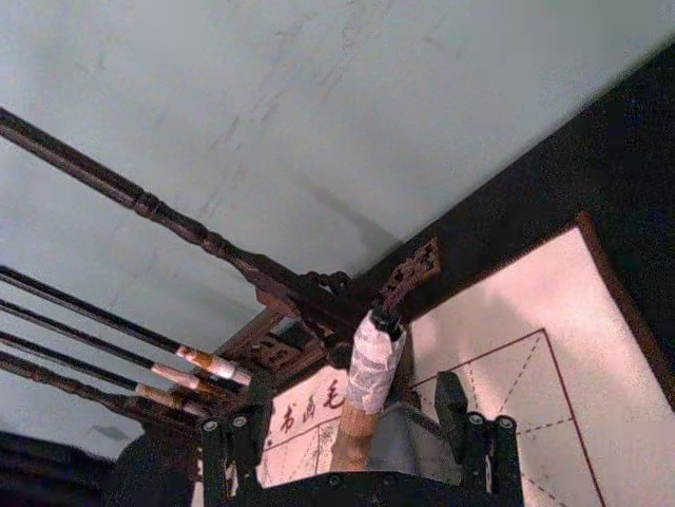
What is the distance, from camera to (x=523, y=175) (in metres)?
0.305

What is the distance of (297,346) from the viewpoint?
31.1 centimetres

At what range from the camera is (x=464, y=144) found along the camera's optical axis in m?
0.321

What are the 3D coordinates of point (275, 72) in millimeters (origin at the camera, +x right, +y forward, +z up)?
(-41, 289, 127)

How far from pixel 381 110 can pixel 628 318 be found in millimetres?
204

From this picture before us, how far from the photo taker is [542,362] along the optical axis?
21.9 cm

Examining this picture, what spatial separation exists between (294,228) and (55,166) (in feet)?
0.713

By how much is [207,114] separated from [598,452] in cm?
31.6

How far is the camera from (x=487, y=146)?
0.320 meters

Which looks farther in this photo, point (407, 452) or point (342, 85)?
point (342, 85)

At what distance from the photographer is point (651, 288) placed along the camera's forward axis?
0.643 feet

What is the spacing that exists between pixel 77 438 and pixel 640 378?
3.292 ft

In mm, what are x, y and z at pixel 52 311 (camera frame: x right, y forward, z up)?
(-359, 522, -72)

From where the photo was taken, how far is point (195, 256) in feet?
1.418

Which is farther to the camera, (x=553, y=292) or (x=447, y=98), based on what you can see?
(x=447, y=98)

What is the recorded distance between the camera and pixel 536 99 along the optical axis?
292 millimetres

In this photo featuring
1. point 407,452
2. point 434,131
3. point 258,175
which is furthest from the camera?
point 258,175

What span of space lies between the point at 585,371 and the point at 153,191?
35.1cm

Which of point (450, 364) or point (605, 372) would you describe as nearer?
point (605, 372)

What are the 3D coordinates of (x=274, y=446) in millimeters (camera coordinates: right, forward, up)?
(-57, 392, -182)

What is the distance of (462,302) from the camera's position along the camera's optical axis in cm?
28.5

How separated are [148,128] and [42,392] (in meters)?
0.611

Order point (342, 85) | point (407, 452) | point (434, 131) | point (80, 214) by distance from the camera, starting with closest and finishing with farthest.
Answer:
point (407, 452) < point (342, 85) < point (434, 131) < point (80, 214)
